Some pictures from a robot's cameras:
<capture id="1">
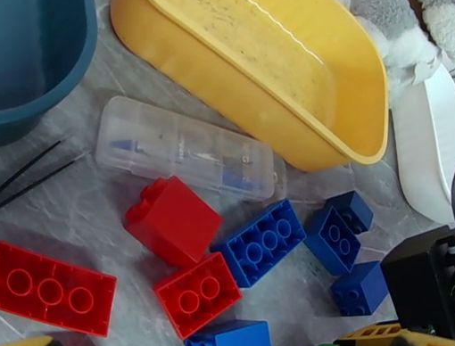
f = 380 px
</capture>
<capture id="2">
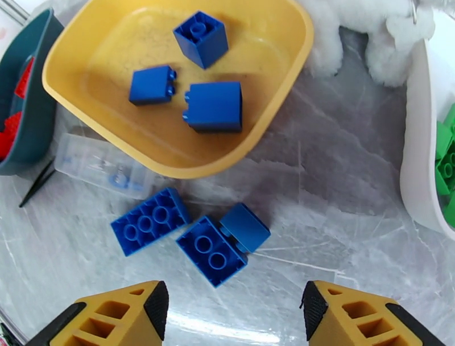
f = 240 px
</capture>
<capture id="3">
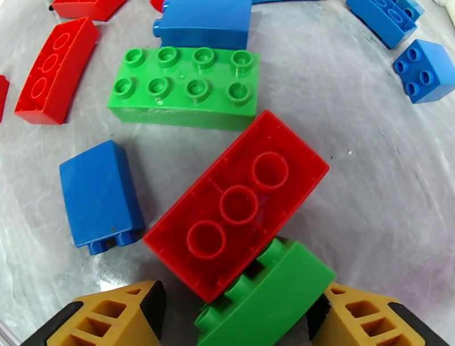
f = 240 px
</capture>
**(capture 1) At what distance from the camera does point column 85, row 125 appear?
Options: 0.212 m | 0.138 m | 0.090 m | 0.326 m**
0.212 m

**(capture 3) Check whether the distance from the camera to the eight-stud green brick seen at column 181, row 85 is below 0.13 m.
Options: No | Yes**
Yes

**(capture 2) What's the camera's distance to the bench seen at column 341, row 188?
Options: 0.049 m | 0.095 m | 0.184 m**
0.184 m

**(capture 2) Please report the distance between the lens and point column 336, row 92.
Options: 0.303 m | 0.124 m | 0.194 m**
0.194 m

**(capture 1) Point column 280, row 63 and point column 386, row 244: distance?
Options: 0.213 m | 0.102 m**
0.213 m

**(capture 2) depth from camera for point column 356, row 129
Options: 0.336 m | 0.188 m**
0.188 m

